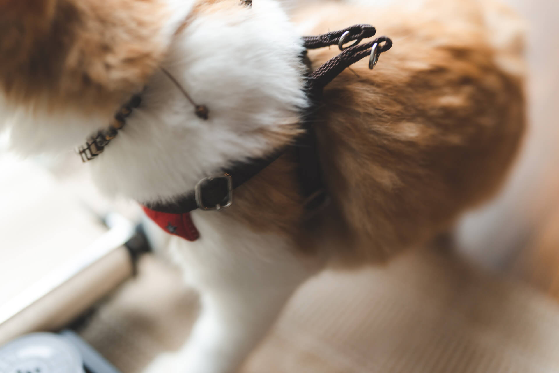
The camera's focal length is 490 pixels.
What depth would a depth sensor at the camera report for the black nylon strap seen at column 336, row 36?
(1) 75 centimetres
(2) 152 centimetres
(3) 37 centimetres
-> 3
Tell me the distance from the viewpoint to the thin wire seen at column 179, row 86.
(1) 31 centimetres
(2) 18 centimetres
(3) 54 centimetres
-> 1
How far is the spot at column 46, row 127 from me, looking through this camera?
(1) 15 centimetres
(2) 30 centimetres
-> 2
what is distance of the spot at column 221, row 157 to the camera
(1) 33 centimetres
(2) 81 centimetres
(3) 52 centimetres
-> 1
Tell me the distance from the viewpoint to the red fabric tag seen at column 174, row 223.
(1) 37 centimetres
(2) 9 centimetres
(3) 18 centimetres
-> 1
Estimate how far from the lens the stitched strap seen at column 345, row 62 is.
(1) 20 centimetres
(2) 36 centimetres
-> 2
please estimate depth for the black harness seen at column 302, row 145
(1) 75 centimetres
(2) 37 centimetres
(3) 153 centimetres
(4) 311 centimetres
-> 2
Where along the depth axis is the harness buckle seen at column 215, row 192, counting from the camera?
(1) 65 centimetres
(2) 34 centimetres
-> 2
